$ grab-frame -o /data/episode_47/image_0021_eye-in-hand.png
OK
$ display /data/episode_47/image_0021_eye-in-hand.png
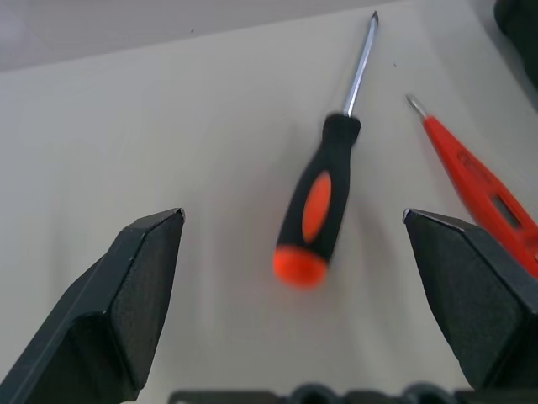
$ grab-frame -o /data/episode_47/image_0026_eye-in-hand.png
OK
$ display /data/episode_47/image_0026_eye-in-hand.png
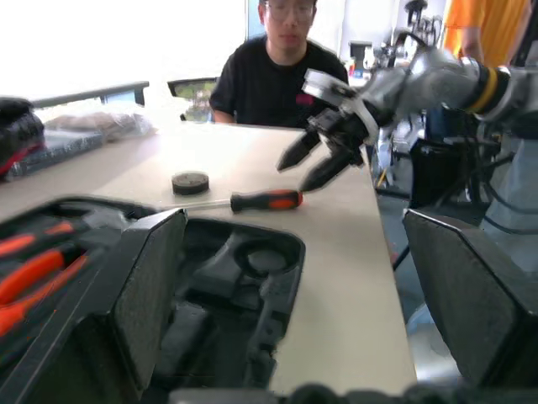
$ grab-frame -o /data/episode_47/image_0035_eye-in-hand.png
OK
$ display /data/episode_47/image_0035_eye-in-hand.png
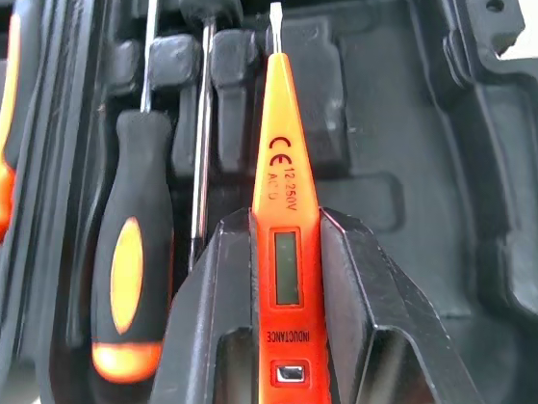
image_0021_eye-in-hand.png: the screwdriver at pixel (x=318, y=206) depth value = 140 millimeters.
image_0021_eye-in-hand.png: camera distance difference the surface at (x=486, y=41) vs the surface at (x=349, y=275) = 57 millimeters.
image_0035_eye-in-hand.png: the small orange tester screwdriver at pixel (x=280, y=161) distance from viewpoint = 94 millimeters.
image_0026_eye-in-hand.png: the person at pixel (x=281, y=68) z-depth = 979 millimeters.
